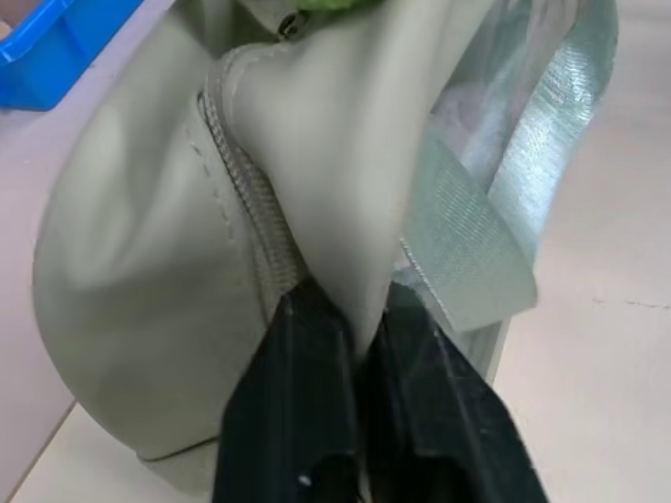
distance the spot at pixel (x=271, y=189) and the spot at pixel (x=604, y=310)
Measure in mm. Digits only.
182

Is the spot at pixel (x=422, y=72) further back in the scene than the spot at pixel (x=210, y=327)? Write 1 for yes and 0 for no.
0

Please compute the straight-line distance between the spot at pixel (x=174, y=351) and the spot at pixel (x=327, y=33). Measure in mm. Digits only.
67

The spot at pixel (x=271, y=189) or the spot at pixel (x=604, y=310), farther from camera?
spot at pixel (x=604, y=310)

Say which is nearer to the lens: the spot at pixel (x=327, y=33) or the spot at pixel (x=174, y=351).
spot at pixel (x=327, y=33)

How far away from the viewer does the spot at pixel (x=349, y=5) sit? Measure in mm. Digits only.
87

